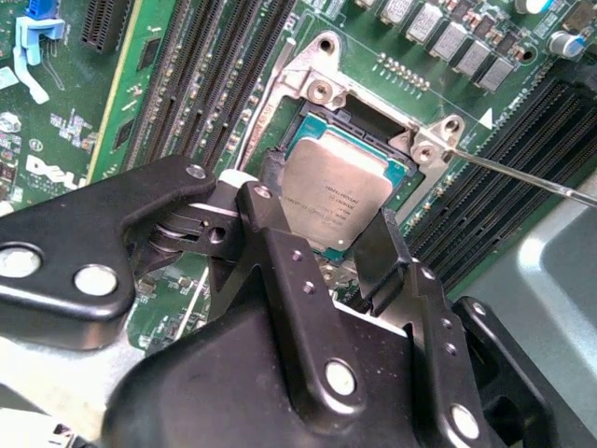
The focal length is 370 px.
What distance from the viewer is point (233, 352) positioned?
0.208 ft

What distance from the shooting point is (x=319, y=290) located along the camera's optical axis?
0.258ft

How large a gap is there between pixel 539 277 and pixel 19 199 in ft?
0.74

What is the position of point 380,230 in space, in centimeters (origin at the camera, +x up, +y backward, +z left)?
(-0.3, -13.9, -3.1)

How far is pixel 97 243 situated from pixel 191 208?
0.117ft

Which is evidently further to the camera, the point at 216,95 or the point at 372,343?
the point at 216,95

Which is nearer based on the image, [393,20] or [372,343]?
[372,343]

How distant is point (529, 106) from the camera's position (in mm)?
132

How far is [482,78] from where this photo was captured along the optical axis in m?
0.12

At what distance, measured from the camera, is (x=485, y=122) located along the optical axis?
5.48 inches

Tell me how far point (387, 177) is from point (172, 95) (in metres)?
0.09

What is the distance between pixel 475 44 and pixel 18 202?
192mm

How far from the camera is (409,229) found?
0.17 metres

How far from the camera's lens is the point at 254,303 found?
0.08 meters

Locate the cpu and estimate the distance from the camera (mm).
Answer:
[343,187], 143 mm

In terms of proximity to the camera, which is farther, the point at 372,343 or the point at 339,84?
the point at 339,84

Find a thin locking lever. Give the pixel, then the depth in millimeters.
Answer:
[522,175], 103 millimeters

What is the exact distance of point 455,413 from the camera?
68 mm

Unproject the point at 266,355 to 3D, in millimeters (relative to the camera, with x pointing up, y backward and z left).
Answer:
(-24, -66, 6)
